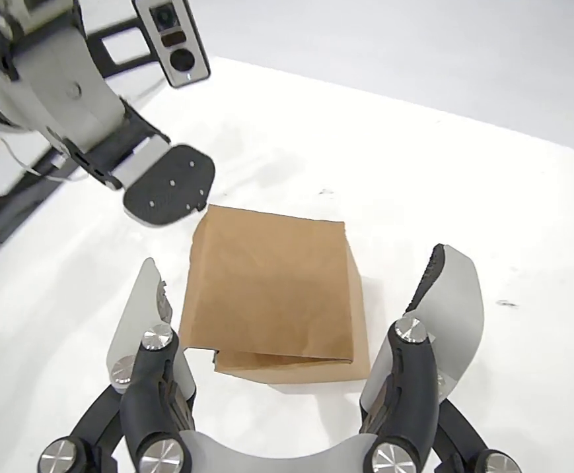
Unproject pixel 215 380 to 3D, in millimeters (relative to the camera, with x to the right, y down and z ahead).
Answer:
(-64, 121, 258)

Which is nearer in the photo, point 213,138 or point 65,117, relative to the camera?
point 65,117

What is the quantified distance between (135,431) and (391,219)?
248 mm

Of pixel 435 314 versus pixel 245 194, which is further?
pixel 245 194

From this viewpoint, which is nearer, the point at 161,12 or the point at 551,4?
the point at 161,12

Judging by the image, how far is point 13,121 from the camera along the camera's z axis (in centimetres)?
19.1

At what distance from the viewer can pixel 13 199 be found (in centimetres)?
126.8

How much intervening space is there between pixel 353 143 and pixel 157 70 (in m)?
2.029

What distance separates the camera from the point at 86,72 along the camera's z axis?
0.178 metres

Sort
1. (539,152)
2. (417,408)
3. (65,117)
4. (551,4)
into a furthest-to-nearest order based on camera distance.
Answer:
(551,4) > (539,152) > (65,117) > (417,408)

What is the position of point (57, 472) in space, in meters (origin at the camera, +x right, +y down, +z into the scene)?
(-0.050, 0.051, 0.064)

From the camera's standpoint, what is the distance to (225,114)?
0.432m

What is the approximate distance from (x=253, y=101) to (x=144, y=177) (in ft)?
0.895

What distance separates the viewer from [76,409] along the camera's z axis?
11.40 inches

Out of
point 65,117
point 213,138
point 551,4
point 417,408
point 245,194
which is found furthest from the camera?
point 551,4

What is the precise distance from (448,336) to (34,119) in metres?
0.236

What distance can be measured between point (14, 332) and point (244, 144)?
0.357 meters

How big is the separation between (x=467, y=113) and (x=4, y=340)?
4.243 ft

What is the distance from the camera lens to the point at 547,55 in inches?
42.27

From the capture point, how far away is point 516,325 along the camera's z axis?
0.203m

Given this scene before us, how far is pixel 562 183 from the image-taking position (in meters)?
0.237

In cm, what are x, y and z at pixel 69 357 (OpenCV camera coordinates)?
(-23.1, 12.8, 32.4)

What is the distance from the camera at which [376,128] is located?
12.93 inches
